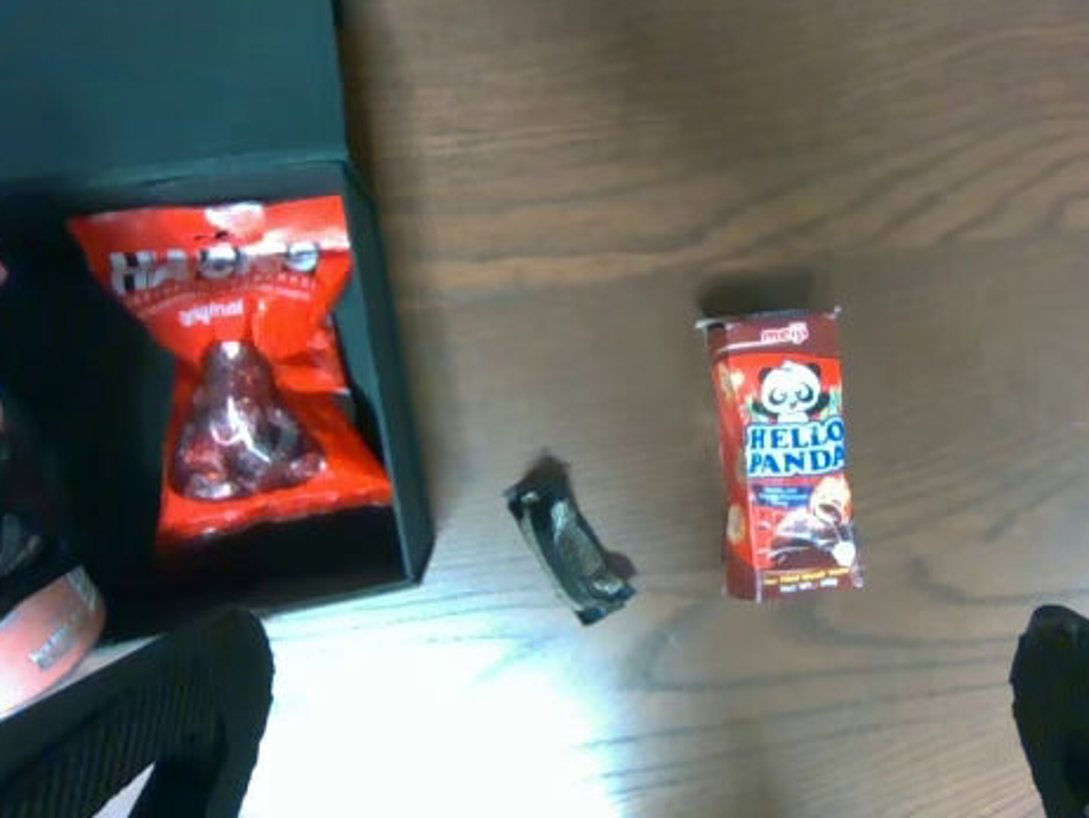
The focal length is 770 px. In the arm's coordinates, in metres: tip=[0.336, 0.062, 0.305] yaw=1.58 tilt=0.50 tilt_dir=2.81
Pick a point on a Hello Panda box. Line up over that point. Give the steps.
Hello Panda box: at (774, 350)
Going straight down, the gripper lands at: (534, 482)
Error right in the picture ~ 0.114 m
Error up in the picture ~ 0.067 m
Picture right, in the arm's axes = (cos(yaw), sin(yaw)) = (cos(1.58), sin(1.58)) = (-0.009, 1.000)
Picture up, in the arm's axes = (-sin(yaw), cos(yaw)) = (-1.000, -0.009)
Move = error right * picture right + error up * picture up = 0.114 * (-0.009, 1.000) + 0.067 * (-1.000, -0.009) = (-0.068, 0.113) m
Goal = tip + move = (0.336, 0.062) + (-0.068, 0.113) = (0.268, 0.175) m
Length of the move = sqrt((-0.068)**2 + 0.113**2) = 0.132 m
Lined up to begin with (within 0.02 m)? 0.132 >= 0.02, so no
